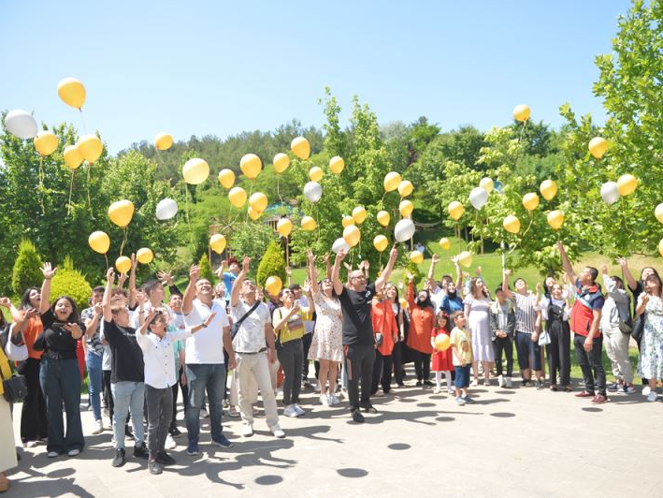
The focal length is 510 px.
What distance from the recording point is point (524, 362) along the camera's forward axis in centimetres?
867

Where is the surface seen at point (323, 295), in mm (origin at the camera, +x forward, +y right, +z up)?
(8083, -130, -730)

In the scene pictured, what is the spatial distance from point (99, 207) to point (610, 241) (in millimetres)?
23456

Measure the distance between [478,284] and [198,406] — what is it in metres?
4.99

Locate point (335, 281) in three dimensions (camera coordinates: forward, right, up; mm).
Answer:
(6602, 50, -416)

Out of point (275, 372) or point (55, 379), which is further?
point (275, 372)

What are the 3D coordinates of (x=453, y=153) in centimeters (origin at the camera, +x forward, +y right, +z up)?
(5113, 1221, 961)

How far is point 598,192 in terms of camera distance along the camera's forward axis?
10787 millimetres

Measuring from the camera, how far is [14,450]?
16.8 feet

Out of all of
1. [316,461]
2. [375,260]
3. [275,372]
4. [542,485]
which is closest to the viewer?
[542,485]

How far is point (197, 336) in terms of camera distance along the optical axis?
227 inches

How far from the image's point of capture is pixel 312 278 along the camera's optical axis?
7.09m

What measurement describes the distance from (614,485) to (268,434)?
12.5 ft

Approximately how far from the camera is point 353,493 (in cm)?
449

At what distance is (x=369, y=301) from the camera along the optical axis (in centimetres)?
698

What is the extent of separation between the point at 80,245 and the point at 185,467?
2231cm

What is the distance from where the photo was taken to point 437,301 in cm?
965

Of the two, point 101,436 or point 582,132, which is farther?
point 582,132

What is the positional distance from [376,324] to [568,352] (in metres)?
3.03

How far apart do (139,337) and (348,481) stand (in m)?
2.48

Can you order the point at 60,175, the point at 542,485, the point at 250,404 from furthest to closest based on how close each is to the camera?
the point at 60,175 → the point at 250,404 → the point at 542,485

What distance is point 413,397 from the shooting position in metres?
8.18

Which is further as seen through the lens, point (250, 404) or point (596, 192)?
point (596, 192)
